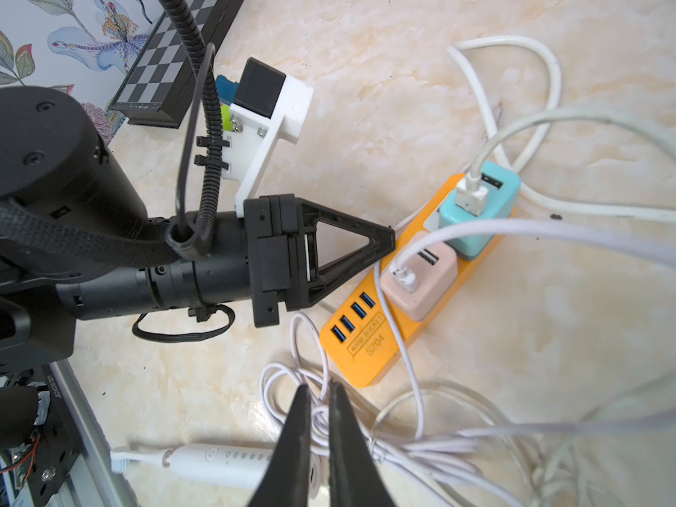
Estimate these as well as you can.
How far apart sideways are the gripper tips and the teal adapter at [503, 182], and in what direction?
right: 0.10 m
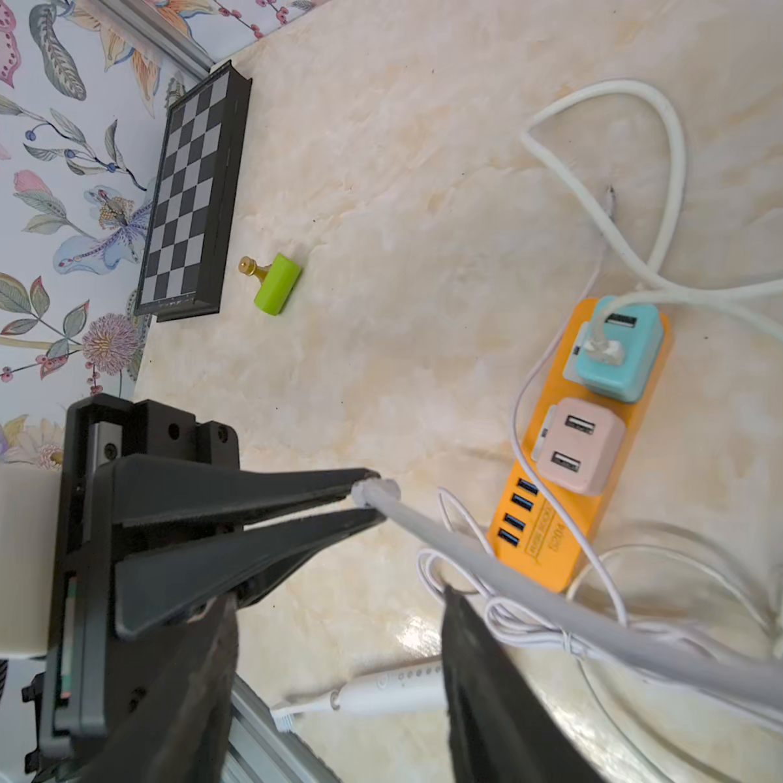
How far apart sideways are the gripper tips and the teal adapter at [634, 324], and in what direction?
right: 0.14 m
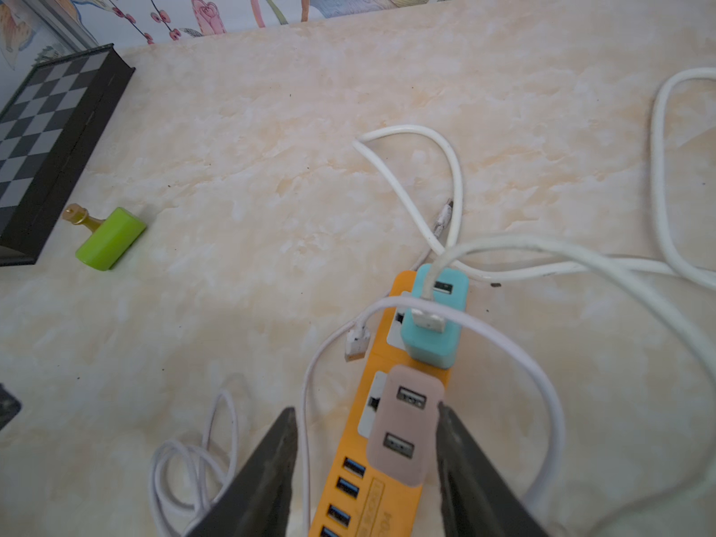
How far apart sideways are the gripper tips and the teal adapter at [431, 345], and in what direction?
right: 0.03 m
